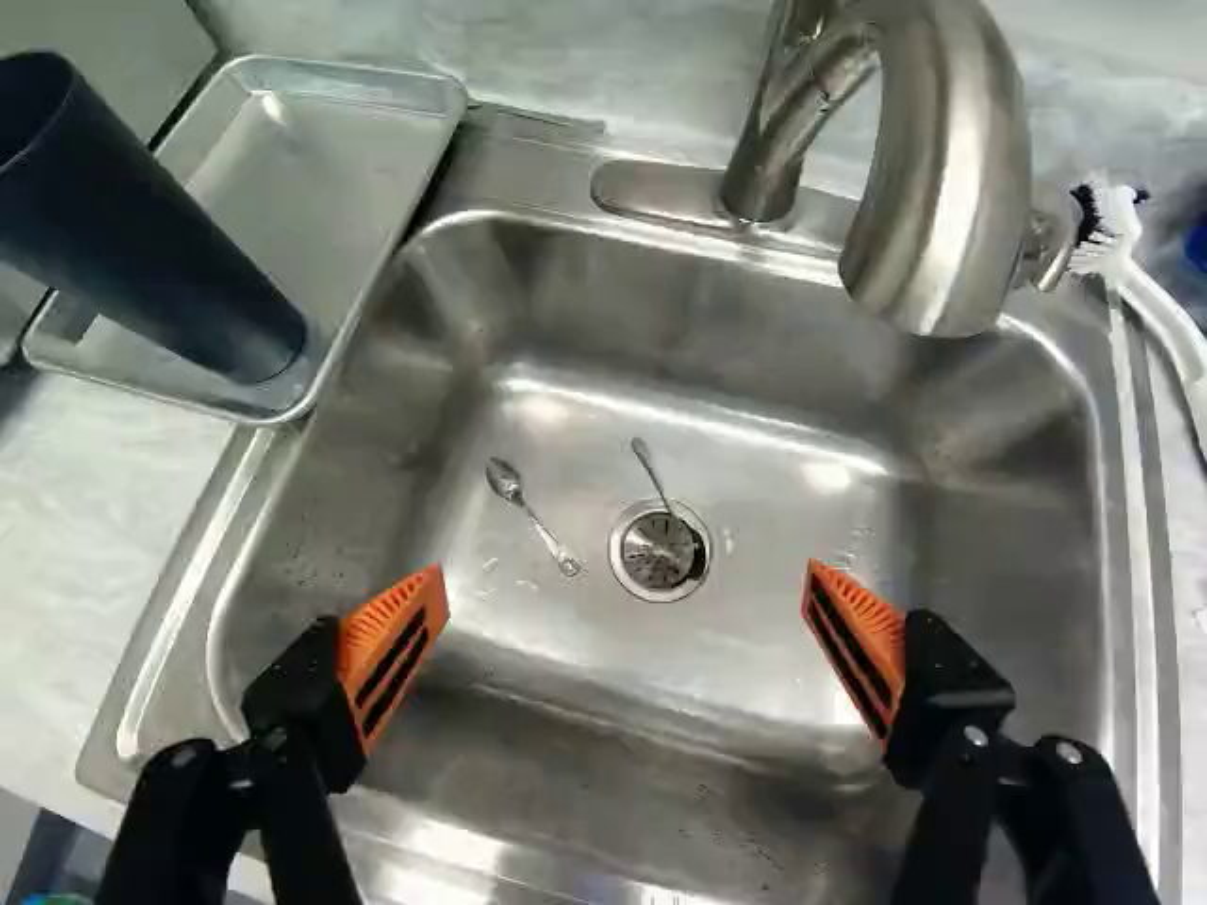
Measured from the camera, what are the coordinates of the faucet along x right, y down, z forward? Please use millimeters.
Answer: (94, -70, 129)
With the camera at the origin and axes x right, y down, z forward, what are the coordinates of the dark cup in millimeters?
Answer: (-236, -97, 226)
Identify the drain and give its position relative to the camera as x, y, z in millimeters, using the axes x right, y down, z forward.
Answer: (45, 89, 497)
